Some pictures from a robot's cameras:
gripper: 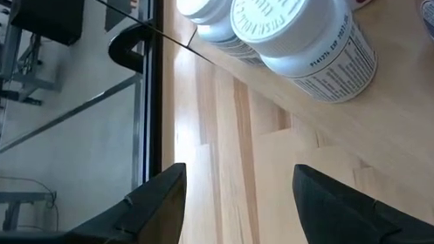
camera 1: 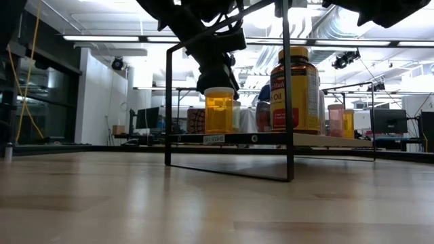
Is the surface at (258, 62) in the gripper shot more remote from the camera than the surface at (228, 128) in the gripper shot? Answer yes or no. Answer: no
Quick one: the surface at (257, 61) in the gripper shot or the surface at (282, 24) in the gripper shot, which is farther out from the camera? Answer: surface at (257, 61) in the gripper shot
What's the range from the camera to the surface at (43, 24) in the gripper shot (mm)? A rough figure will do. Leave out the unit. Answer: 2720
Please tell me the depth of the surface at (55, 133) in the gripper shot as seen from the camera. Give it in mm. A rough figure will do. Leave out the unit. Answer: 2827
